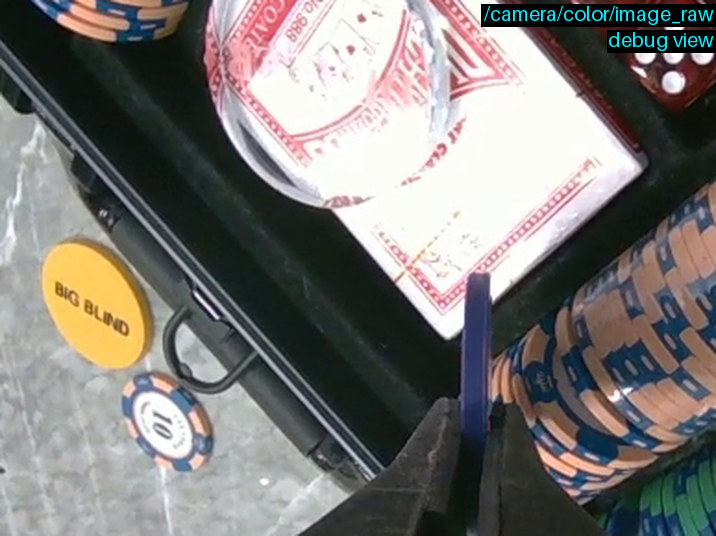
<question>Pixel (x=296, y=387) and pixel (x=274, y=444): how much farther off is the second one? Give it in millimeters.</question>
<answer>91 mm</answer>
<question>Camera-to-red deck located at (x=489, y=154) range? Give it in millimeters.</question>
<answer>168 mm</answer>
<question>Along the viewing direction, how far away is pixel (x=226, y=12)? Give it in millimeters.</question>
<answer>190 mm</answer>
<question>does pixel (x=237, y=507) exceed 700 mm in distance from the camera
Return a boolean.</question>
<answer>false</answer>
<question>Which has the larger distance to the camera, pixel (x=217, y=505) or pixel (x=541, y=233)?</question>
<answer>pixel (x=217, y=505)</answer>
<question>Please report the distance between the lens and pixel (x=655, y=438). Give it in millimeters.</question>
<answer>151 mm</answer>
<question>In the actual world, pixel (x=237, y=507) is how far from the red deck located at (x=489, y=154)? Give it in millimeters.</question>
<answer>192 mm</answer>
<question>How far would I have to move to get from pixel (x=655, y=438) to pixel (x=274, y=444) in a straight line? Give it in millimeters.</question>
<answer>159 mm</answer>
